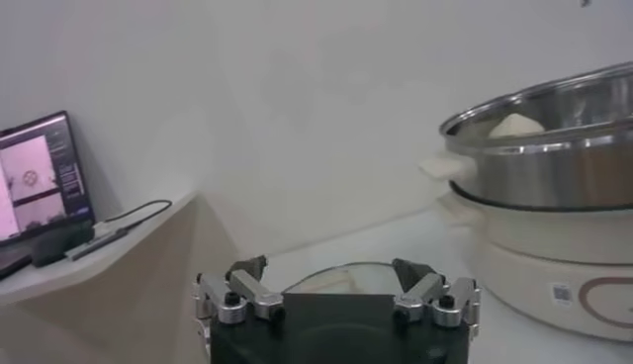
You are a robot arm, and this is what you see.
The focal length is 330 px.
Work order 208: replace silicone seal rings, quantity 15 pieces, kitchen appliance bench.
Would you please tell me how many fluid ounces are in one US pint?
16 US fluid ounces
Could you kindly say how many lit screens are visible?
Just one
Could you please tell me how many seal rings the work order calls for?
The work order calls for 15 pieces.
Let me know the depth of point (339,201). Measure in centimeters. Answer in a sentence.
The camera depth at point (339,201) is 72.5 cm.
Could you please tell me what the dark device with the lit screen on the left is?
A laptop
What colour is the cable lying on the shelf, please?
The cable is black.
